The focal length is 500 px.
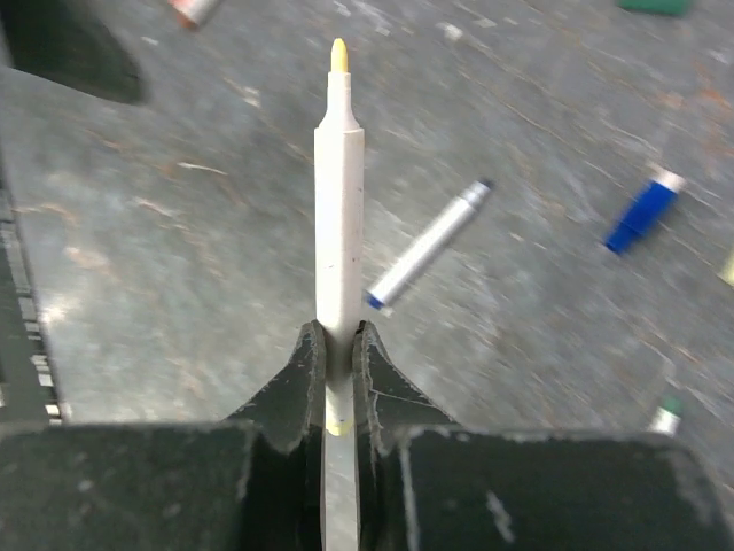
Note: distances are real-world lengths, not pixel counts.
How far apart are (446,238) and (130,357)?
210 mm

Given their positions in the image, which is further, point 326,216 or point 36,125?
point 36,125

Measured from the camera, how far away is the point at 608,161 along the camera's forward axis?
0.24 m

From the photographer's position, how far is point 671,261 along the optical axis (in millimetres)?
224

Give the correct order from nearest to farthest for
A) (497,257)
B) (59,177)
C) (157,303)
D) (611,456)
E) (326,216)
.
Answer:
(611,456) → (326,216) → (497,257) → (157,303) → (59,177)

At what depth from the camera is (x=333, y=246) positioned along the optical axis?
0.13 metres

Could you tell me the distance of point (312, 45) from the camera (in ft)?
1.00

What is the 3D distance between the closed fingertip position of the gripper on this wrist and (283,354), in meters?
0.13

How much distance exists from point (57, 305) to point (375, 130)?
249 mm

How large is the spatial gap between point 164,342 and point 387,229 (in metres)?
0.15

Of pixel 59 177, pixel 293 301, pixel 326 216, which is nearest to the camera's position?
pixel 326 216

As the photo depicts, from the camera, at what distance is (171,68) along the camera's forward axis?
0.34m

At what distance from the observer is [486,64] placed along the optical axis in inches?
10.52

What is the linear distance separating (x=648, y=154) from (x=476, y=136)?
0.08 meters

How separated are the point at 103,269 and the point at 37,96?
170 mm

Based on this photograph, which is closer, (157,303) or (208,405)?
(208,405)

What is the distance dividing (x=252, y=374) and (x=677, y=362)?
0.21 m

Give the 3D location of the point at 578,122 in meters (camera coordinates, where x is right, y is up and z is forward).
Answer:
(0.104, 0.075, 0.247)

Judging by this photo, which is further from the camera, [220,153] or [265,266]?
[220,153]

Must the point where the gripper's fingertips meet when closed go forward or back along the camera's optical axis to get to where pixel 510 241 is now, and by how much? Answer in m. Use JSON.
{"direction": "forward", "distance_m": 0.098}

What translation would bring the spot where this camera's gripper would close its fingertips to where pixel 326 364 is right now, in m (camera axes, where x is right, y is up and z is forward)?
(-0.002, -0.002, -0.041)

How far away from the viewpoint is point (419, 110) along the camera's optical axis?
27.5 cm

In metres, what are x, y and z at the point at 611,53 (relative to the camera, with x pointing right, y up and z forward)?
(0.121, 0.110, 0.248)

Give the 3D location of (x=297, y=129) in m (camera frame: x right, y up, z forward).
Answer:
(-0.042, 0.088, 0.298)

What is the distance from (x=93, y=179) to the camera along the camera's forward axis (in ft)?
1.14

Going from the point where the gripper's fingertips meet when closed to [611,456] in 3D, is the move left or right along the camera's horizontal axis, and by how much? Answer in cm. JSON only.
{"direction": "right", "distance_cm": 2.4}

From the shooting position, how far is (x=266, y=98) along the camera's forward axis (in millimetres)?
310
